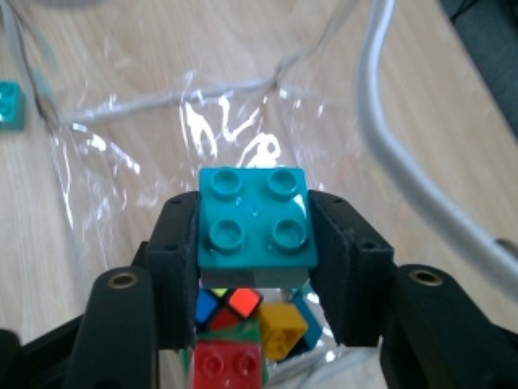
Would the yellow brick @ (280,326) be too wide for fingers opened to 7 cm? Answer yes or no.
no
Compared to the teal square four-stud plastic brick @ (253,219), is the red studded brick @ (227,363) down or up on screen?
down
The teal square four-stud plastic brick @ (253,219) is the goal; which way does the yellow brick @ (280,326) move relative to the camera: farther or closer?
closer
Look at the teal square four-stud plastic brick @ (253,219). Is the red studded brick @ (227,363) closer to the camera than that, or farther?
farther
Ignoring left and right, is the teal square four-stud plastic brick @ (253,219) up or down from the yellow brick @ (280,326) in the picture?
up
